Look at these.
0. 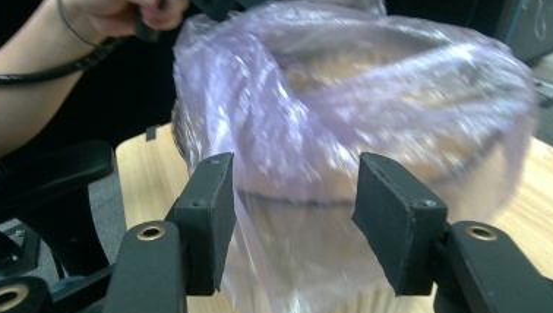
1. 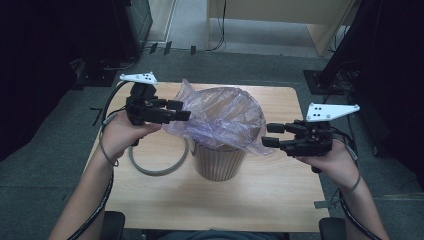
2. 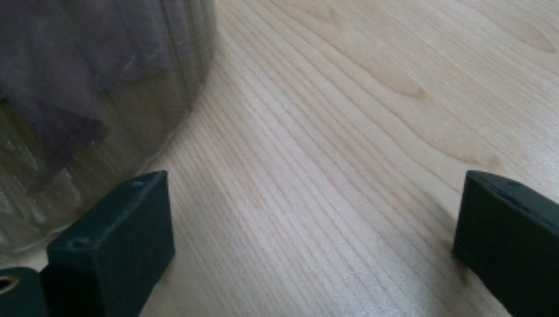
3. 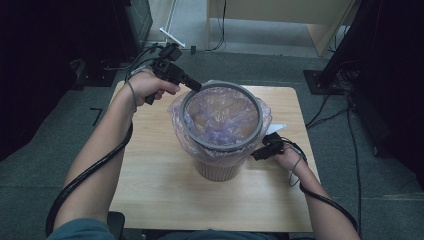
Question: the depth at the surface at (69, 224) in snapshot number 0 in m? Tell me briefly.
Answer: Approximately 0.485 meters.

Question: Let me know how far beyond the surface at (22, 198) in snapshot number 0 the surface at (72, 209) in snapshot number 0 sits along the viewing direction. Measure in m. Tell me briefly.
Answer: The surface at (72, 209) in snapshot number 0 is farther by 0.071 meters.

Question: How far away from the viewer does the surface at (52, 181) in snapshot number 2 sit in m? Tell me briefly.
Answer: The depth is 0.089 meters.

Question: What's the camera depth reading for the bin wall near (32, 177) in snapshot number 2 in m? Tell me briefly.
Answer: 0.084 meters from the camera.

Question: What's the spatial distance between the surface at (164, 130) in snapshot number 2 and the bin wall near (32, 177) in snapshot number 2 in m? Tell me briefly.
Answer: They're about 0.041 meters apart.

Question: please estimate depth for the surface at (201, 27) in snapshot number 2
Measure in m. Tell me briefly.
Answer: The camera is 0.117 meters from the surface at (201, 27) in snapshot number 2.

